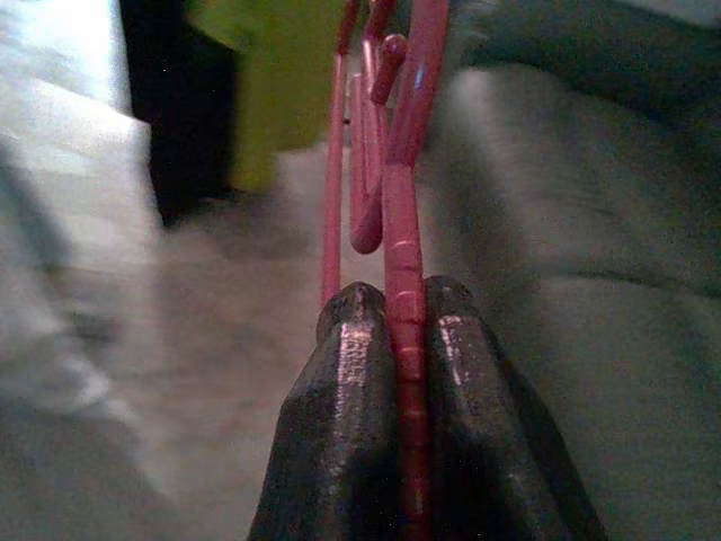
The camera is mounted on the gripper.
1. Identify the one closer to the camera: the spot at pixel <426, 437> or the spot at pixel <602, 90>.
the spot at pixel <426, 437>
2. How far is the spot at pixel <398, 366> from me, looking through this camera? Roughly is fine. Write numbers in words.
three inches
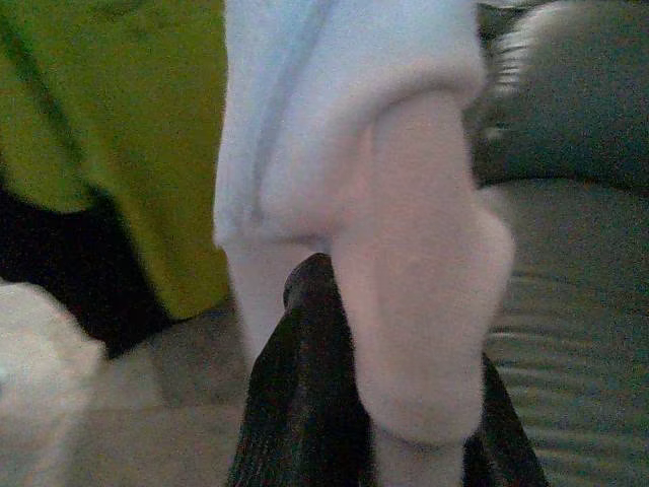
3. Identify the one closer to the camera: the spot at pixel <555, 272> or the spot at pixel <187, 352>.
the spot at pixel <555, 272>
4. How far is the spot at pixel <578, 285> from me, looking through this camera? Roughly is fine. Write numbers in words.
fifteen inches
